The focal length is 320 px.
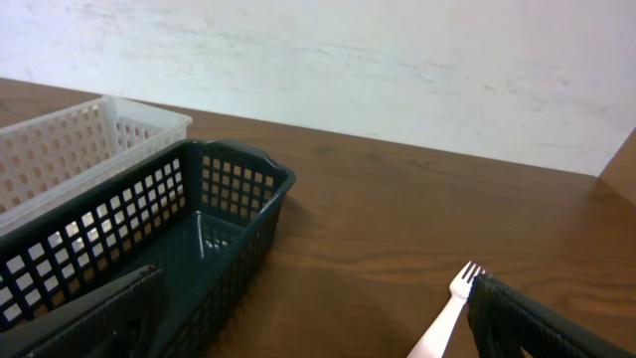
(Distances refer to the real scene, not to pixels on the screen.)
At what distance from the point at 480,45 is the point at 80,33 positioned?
0.68m

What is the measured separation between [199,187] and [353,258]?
181mm

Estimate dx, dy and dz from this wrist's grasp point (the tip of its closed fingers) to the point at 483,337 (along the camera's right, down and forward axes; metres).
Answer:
(0.046, 0.009, -0.008)

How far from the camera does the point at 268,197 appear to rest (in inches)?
12.49

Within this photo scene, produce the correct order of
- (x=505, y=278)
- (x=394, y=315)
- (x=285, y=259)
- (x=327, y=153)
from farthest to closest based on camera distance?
(x=327, y=153) > (x=505, y=278) > (x=285, y=259) > (x=394, y=315)

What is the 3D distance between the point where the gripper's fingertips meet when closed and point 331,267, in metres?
0.24

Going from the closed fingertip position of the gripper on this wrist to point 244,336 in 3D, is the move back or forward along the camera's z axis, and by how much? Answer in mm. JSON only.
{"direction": "forward", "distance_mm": 159}

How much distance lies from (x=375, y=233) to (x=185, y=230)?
0.21 meters

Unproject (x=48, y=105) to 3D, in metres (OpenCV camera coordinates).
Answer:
(-0.446, -0.120, 0.534)

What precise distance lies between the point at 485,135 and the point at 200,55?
0.54 m

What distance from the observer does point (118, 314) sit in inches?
2.95

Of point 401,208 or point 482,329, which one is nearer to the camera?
point 482,329

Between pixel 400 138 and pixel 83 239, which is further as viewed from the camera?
pixel 400 138

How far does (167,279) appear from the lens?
11.24 inches

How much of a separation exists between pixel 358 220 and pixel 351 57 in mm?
294

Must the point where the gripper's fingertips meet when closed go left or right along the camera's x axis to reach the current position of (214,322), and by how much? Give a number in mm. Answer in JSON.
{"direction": "left", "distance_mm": 75}

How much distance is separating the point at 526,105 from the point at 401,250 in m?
0.40

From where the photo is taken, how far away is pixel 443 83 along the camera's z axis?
1.829 feet

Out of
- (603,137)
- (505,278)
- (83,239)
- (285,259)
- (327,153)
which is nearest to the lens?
(83,239)

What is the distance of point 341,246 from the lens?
0.36 m

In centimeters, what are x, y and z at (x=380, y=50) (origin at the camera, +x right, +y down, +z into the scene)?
(10.8, -21.2, 53.7)

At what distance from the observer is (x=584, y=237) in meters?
0.44

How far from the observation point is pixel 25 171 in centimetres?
30.7

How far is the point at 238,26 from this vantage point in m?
0.53

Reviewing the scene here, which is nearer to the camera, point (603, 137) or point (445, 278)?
point (445, 278)

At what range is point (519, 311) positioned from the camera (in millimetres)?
73

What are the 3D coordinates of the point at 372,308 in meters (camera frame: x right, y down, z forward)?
(0.052, 0.120, 0.295)
